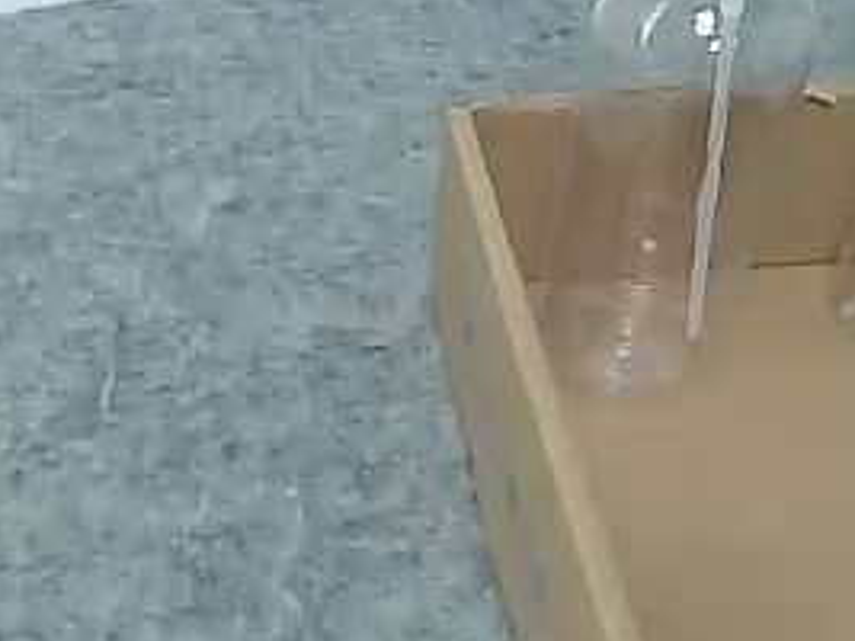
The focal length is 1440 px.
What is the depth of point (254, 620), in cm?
28.7
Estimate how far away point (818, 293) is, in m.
0.344
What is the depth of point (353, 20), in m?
0.438
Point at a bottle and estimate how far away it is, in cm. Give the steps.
Location: (709, 20)
Edges: (593, 25), (797, 93)
Size in pixels = sqrt((797 - 593)^2 + (93 - 25)^2) = 215 px
Actual size ≈ 4.1 cm
Depth = focal length * actual size / size in pixels = 1440 * 4.1 / 215 = 27.5 cm
